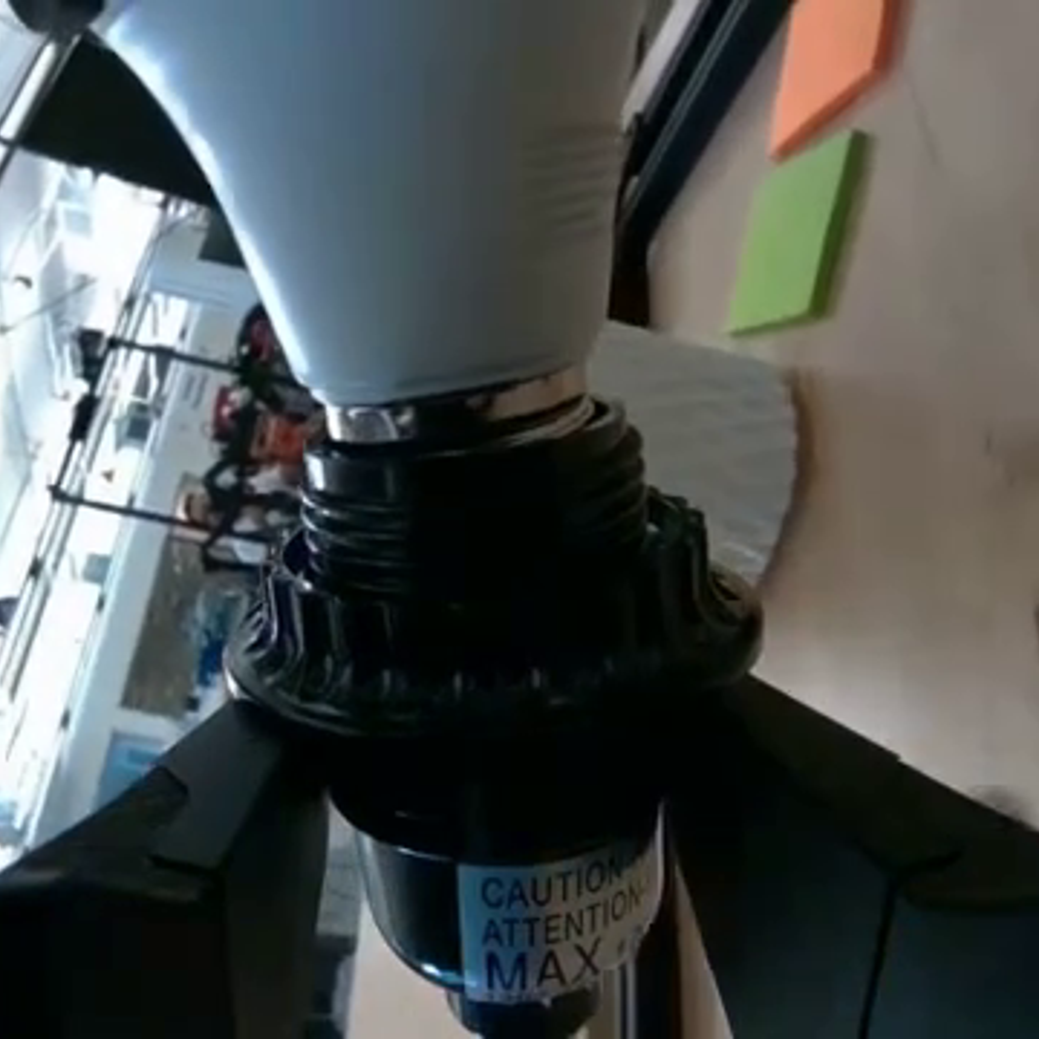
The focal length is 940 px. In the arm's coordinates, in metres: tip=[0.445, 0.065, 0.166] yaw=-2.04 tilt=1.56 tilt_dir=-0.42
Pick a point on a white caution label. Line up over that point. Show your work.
White caution label: at (555, 919)
Going straight down, the gripper lands: right of the picture
Offset right in the picture ≈ -0.006 m
Offset up in the picture ≈ -0.028 m
Picture right, in the arm's axes = (cos(yaw), sin(yaw)) = (cos(-2.04), sin(-2.04)) = (-0.452, -0.892)
Picture up, in the arm's axes = (-sin(yaw), cos(yaw)) = (0.892, -0.452)
Move = offset right × picture right + offset up × picture up = -0.006 × (-0.452, -0.892) + (-0.028) × (0.892, -0.452) = (-0.022, 0.018) m
New position = tip + move = (0.445, 0.065) + (-0.022, 0.018) = (0.423, 0.083) m
Distance to move = √((-0.022)² + 0.018²) = 0.028 m
Lined up before the move (within 0.02 m)? 0.028 ≥ 0.02, so no
